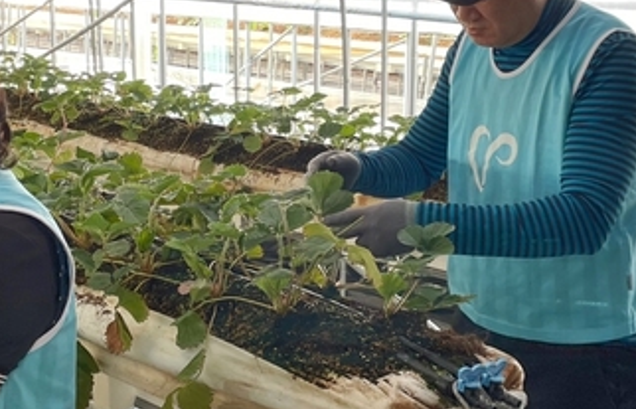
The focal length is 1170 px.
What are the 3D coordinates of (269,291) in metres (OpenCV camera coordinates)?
(-0.08, 0.14, 1.83)

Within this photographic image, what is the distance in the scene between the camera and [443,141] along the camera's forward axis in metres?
2.45

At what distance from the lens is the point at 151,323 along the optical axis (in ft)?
6.44

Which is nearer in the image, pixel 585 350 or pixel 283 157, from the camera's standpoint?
pixel 585 350

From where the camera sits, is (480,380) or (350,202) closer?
(480,380)

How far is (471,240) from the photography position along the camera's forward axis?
74.2 inches

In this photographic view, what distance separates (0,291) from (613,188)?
1105 mm

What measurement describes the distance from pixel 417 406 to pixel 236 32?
7007mm

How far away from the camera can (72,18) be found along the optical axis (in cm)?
1276

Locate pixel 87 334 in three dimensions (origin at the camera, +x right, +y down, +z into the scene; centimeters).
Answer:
(-40, 23, 204)

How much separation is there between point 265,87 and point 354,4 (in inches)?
89.5

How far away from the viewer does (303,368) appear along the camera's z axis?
169cm

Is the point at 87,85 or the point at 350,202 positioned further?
the point at 87,85

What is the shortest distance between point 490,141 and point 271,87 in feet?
23.9

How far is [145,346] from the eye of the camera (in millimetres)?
1964

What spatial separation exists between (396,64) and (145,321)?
27.6ft

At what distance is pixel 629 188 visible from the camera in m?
1.99

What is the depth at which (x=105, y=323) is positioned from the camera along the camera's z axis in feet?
6.56

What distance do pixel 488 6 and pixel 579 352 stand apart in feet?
2.05

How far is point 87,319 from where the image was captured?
2.03 m

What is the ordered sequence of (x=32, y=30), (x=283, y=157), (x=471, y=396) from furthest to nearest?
(x=32, y=30) > (x=283, y=157) > (x=471, y=396)

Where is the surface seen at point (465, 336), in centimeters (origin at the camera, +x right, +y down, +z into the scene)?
(23, 21, 186)

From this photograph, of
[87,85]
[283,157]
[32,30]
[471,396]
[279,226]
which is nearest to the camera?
[471,396]
